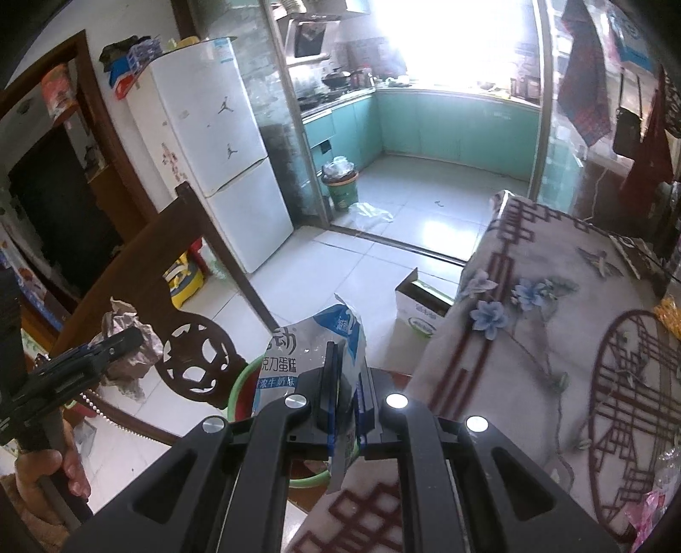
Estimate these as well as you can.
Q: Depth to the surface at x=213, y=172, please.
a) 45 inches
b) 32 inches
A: a)
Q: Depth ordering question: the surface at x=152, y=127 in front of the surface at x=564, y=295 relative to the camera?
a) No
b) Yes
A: a)
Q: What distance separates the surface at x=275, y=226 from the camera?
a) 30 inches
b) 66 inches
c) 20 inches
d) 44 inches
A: b)
